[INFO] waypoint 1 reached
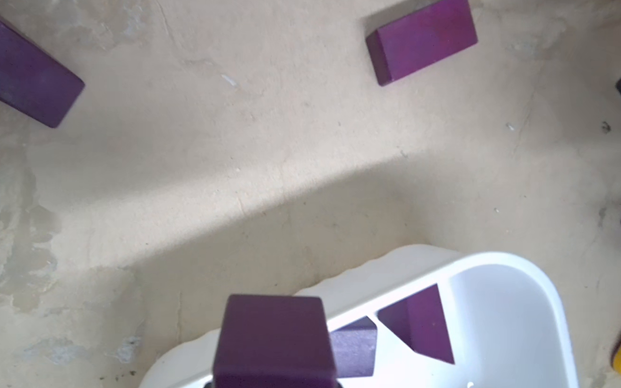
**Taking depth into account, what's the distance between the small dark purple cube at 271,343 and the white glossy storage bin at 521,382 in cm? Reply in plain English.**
Estimated: 20.4 cm.

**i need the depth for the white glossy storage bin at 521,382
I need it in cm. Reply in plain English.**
About 20.6 cm from the camera.

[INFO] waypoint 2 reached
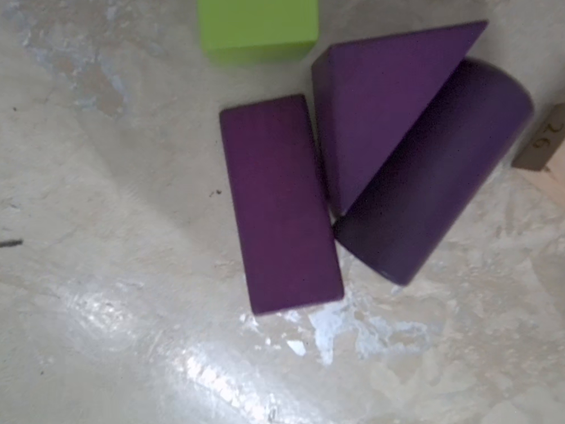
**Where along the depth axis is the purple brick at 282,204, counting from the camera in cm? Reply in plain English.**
Looks like 11.9 cm.

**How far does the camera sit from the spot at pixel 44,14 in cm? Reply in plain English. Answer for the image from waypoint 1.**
It's about 15.2 cm away.

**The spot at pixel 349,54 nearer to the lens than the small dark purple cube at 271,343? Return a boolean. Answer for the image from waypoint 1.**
False

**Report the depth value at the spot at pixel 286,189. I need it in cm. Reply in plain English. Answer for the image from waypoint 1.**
Its depth is about 19.2 cm.

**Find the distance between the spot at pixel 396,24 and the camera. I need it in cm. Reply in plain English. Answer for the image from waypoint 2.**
Close to 12.7 cm.

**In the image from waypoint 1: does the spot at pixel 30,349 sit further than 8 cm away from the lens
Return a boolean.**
True

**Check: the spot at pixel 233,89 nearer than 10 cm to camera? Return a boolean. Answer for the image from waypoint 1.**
False

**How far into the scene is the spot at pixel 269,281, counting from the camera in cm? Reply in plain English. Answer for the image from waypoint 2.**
About 11.7 cm.

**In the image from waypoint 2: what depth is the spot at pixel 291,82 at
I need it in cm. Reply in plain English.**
The spot at pixel 291,82 sits about 12.9 cm away.

